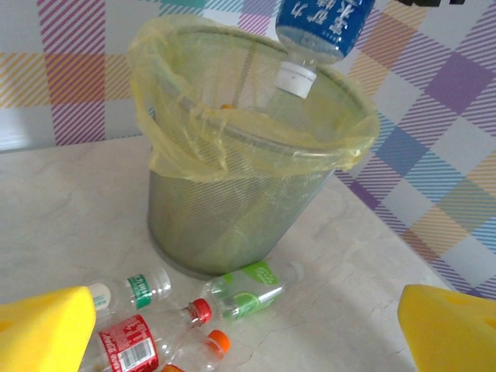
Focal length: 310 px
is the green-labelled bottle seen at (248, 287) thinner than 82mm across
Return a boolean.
True
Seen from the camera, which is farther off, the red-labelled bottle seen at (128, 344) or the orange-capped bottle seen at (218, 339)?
The orange-capped bottle.
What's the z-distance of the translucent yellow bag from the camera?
273mm.
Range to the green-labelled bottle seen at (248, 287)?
402mm.
